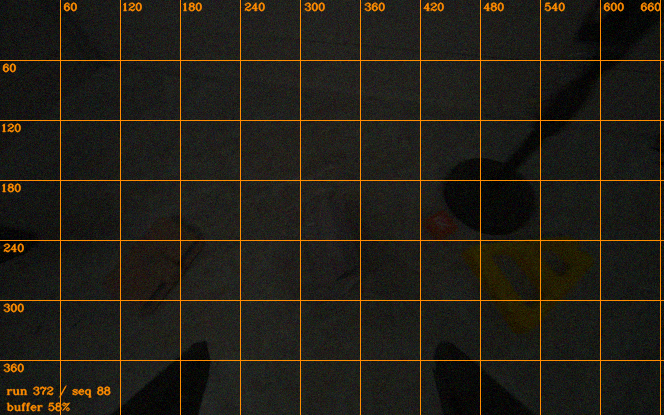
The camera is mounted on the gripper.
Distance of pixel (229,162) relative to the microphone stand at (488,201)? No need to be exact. 41 cm
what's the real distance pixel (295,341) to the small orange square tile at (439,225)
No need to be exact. 23 cm
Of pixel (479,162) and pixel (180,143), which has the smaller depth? pixel (479,162)
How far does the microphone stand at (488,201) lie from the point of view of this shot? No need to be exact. 32 cm
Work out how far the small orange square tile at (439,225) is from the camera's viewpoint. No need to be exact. 31 cm
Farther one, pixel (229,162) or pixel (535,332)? pixel (229,162)
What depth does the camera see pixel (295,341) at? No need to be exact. 27 cm
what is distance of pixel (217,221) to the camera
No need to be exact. 35 cm
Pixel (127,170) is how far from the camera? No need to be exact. 42 cm
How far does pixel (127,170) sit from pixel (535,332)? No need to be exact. 64 cm
